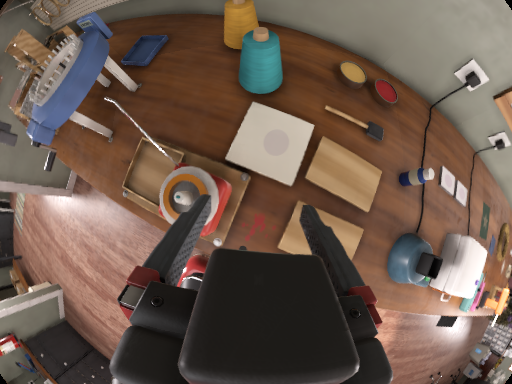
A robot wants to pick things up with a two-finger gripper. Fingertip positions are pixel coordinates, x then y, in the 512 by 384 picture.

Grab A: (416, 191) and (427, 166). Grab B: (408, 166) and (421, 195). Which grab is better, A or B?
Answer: A

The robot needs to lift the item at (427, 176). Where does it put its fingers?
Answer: [[418, 163], [422, 188]]

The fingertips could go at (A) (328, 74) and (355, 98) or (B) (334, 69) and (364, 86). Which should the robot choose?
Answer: B

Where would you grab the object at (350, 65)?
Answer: [[335, 66], [364, 87]]

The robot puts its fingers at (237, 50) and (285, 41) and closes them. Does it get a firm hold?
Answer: Yes

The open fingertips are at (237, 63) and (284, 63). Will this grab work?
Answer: No

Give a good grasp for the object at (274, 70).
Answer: [[237, 47], [284, 47]]

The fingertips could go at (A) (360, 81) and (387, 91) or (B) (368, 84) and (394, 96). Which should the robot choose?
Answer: B

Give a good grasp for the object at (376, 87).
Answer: [[370, 82], [393, 107]]

